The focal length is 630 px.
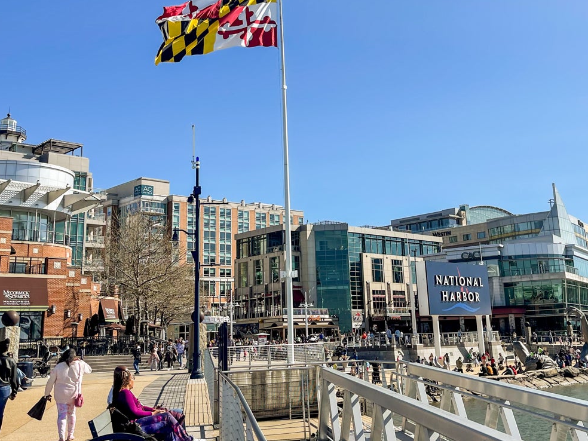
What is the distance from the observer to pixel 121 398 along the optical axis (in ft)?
27.0

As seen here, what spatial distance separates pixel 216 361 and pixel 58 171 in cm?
3021

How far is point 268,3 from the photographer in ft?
62.3

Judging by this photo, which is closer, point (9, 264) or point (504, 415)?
point (504, 415)

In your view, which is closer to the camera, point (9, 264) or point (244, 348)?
point (244, 348)

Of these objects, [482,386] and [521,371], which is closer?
[482,386]

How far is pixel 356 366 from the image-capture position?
1996 cm

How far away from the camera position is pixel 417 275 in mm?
46939

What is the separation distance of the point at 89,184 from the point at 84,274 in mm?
26875

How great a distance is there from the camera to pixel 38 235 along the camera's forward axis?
145ft

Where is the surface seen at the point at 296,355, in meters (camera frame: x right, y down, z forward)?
(0.15, 6.51, 31.14)

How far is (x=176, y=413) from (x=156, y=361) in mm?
28196

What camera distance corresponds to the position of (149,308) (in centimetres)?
5377

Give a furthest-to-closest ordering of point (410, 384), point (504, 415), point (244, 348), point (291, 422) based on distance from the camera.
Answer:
point (244, 348) → point (291, 422) → point (410, 384) → point (504, 415)

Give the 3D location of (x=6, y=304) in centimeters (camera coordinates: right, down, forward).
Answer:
(-1634, 474, 3761)

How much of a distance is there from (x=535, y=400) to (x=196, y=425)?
855 centimetres

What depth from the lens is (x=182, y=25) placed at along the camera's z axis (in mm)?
18789

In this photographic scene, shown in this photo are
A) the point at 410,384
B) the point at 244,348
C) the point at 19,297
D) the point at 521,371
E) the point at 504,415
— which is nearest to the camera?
the point at 504,415

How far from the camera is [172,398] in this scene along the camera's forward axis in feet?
60.7

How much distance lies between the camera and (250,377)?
15.8 metres

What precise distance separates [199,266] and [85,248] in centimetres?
4383

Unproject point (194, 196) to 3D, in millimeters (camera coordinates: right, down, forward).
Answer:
(-4028, -1008, 26151)

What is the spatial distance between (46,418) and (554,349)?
56.4 m
